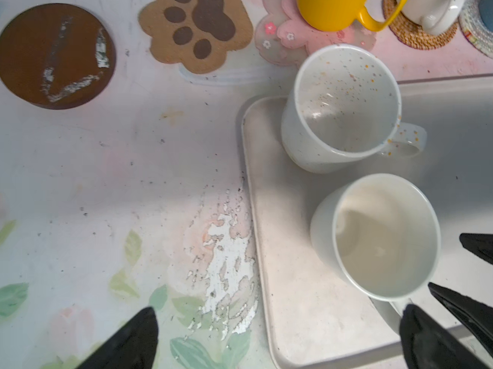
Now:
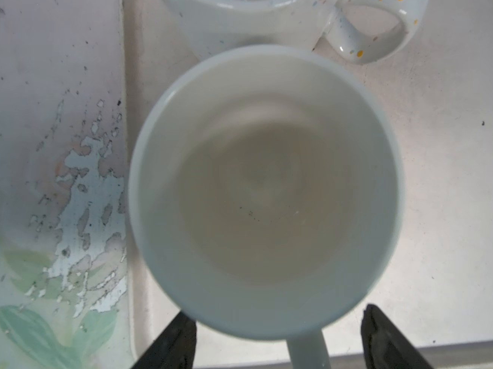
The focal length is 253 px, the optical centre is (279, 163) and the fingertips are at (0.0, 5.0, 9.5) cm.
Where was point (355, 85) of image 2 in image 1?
[419, 192]
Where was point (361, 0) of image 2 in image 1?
[396, 140]
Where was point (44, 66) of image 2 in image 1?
[191, 172]
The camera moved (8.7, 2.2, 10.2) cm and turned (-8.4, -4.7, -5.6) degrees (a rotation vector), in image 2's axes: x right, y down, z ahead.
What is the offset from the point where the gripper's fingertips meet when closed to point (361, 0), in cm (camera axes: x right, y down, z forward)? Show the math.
In image 1: (396, 140)
Lens distortion: small
With the camera's turn undone = (396, 140) rotated by (8.4, 4.7, 5.6) degrees = (429, 114)
Parallax in y = 114 − 0 = 114 px
Pixels from centre = 114 − 163 = -49 px
Depth = (focal length × move down − pixels from centre × move ahead) / parallax = (253 × 2.2 − (-49) × 10.2) / 114 = (556.6 − (-499.8)) / 114 = 1056.4 / 114 = 9.3 cm
Right of the camera ≈ 3.0 cm
Down from the camera ≈ -5.6 cm
Offset = (right, down, depth) − fingertips = (3.0, -5.6, 9.3) − (0.0, 5.0, 9.5) = (3.0, -10.6, -0.2) cm
Between the fingers? no
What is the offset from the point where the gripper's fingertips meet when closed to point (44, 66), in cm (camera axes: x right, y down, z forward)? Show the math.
In image 1: (191, 172)
Lens distortion: small
With the camera's turn undone = (191, 172) rotated by (8.4, 4.7, 5.6) degrees = (214, 128)
Parallax in x = 214 − 44 = 170 px
Pixels from centre = 214 − 279 = -65 px
Depth = (focal length × move right − pixels from centre × move ahead) / parallax = (253 × 8.7 − (-65) × 10.2) / 170 = (2201.1 − (-663)) / 170 = 2864.1 / 170 = 16.8 cm
Right of the camera ≈ -15.6 cm
Down from the camera ≈ -6.1 cm
Offset = (right, down, depth) − fingertips = (-15.6, -6.1, 16.8) − (0.0, 5.0, 9.5) = (-15.6, -11.1, 7.3) cm
Between the fingers? no
